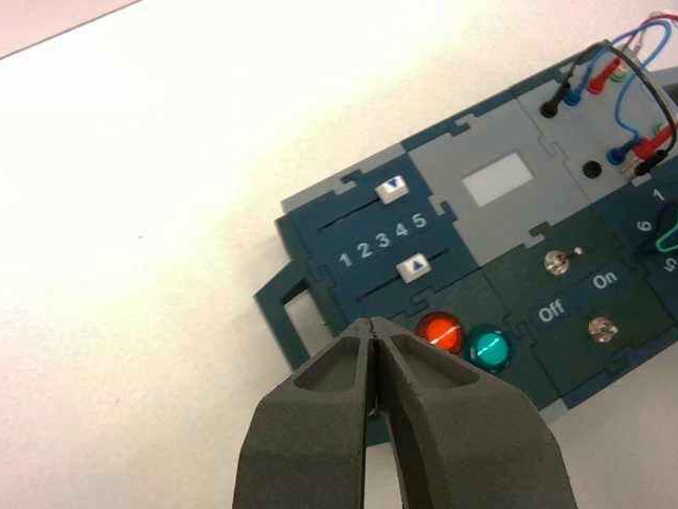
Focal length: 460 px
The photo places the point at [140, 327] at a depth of 0.393 meters.
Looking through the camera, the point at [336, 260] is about 0.320 meters away.
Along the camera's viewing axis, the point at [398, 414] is 0.111 meters out.
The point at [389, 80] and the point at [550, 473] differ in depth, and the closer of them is the point at [550, 473].
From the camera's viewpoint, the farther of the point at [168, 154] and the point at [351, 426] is the point at [168, 154].
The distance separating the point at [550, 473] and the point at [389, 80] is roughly 0.441 meters.
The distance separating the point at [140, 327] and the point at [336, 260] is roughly 0.192 meters.
